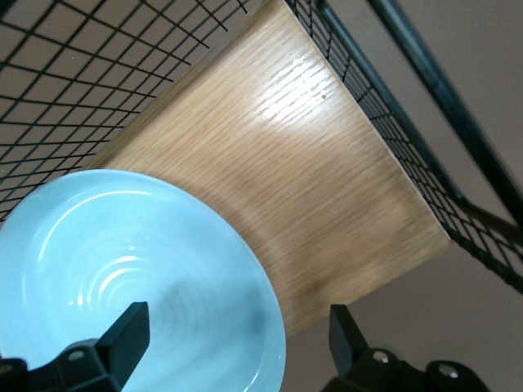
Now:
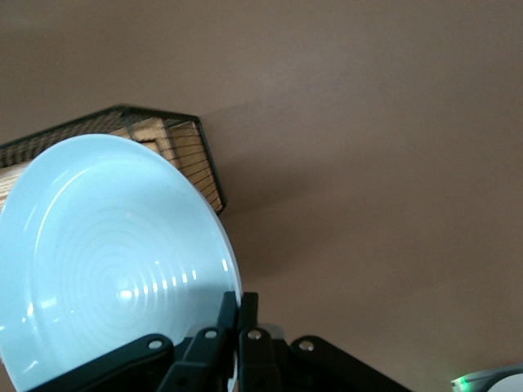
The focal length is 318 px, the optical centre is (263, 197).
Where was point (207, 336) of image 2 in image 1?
on the gripper
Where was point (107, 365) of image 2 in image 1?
on the gripper
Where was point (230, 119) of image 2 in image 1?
[360, 39]
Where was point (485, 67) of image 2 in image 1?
out of view
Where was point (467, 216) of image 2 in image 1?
out of view
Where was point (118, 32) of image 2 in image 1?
out of view
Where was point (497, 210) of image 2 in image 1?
out of view
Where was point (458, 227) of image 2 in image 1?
out of view
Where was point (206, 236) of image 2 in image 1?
moved
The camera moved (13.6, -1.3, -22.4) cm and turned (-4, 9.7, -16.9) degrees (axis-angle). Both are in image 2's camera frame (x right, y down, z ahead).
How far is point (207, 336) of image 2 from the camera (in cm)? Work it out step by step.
Same point in image 1: it moves with the camera, so can't triangulate
Depth by eye ≈ 11.6 cm
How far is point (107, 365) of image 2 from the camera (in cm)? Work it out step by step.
Same point in image 1: it moves with the camera, so can't triangulate
Depth by eye ≈ 10.0 cm
